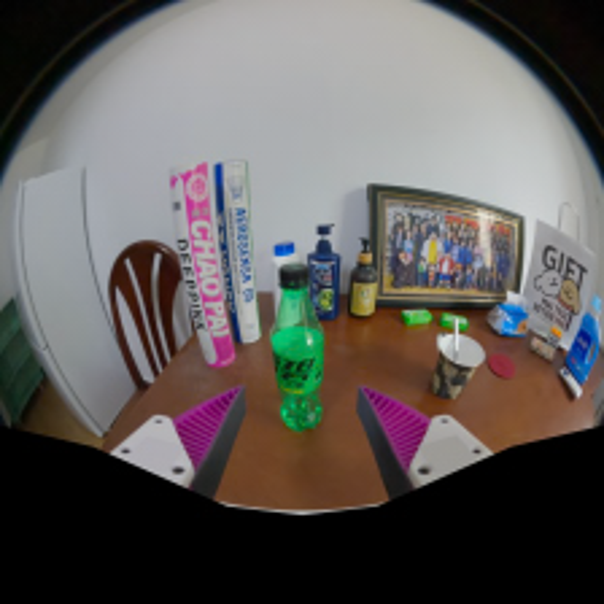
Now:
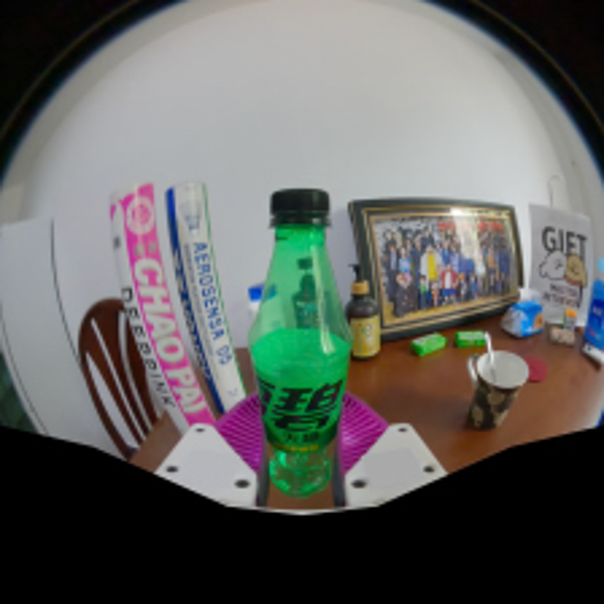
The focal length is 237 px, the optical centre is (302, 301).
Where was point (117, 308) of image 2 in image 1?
[153, 250]
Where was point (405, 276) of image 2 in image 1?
[407, 255]
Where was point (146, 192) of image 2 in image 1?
[202, 169]
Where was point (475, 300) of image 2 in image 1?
[469, 290]
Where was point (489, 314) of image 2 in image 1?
[479, 305]
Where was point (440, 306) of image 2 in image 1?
[435, 287]
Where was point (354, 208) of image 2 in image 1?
[372, 190]
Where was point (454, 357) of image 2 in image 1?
[434, 333]
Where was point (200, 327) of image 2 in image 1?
[234, 272]
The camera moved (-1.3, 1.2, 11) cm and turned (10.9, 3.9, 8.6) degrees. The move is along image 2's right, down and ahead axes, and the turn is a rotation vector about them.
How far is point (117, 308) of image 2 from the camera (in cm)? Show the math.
Match in image 1: (153, 250)
Lens distortion: too large to triangulate
Estimated depth ≈ 51.1 cm
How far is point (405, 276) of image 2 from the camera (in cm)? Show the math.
Match in image 1: (407, 255)
Lens distortion: too large to triangulate
Estimated depth ≈ 55.0 cm
